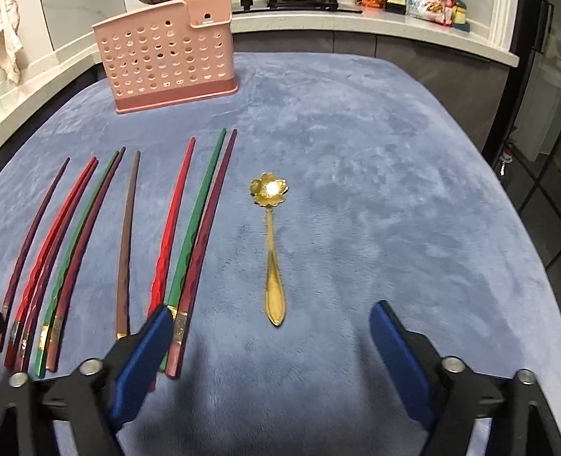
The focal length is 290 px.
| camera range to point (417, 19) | 28.9 in |
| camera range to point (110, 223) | 8.2 in |
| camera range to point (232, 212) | 8.4 in |
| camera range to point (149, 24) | 10.2 in |
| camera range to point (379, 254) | 7.3 in |
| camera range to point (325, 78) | 15.5 in |
